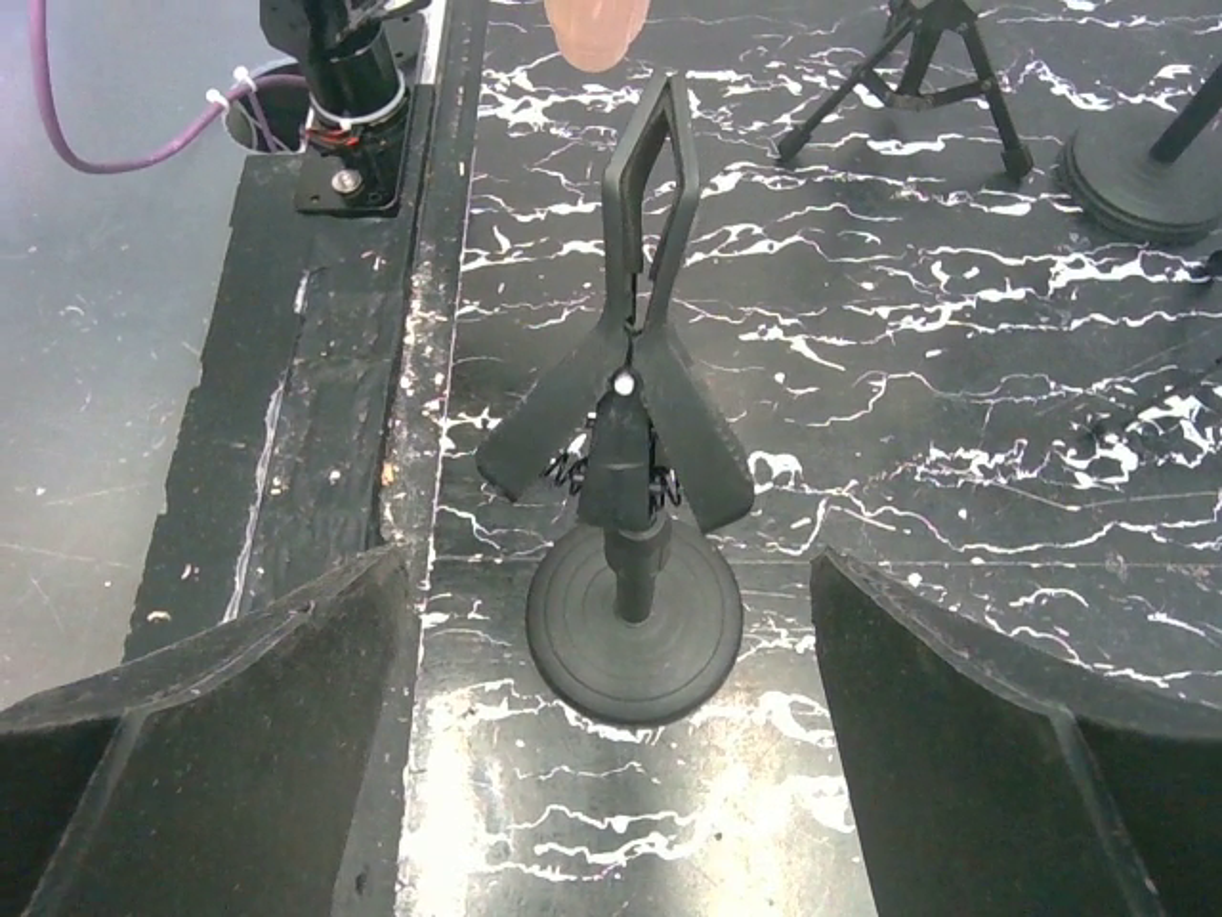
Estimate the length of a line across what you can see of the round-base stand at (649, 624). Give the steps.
Real span ≈ 10.6 cm
Opposite edges: (527, 624), (741, 624)
Apparent span = 741 - 527 = 214 px
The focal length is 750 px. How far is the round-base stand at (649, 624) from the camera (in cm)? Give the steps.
Depth = focal length * real span / apparent span = 750 * 10.6 / 214 = 37.1 cm
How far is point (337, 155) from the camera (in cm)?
51.6
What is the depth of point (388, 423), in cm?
44.1
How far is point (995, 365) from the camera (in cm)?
44.4
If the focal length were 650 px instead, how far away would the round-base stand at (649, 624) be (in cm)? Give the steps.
Depth = focal length * real span / apparent span = 650 * 10.6 / 214 = 32.2 cm
